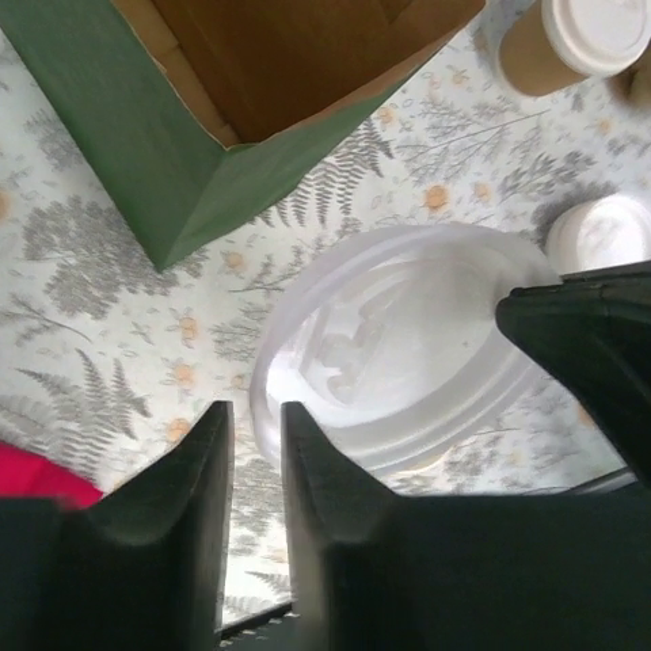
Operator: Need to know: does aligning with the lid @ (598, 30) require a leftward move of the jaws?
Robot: No.
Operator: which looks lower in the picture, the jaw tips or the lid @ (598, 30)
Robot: In the picture, the jaw tips appear lower than the lid @ (598, 30).
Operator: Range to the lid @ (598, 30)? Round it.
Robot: Maybe 41 centimetres.
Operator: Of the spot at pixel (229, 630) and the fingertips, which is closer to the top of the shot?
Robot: The fingertips are nearer the top of the shot than the spot at pixel (229, 630).
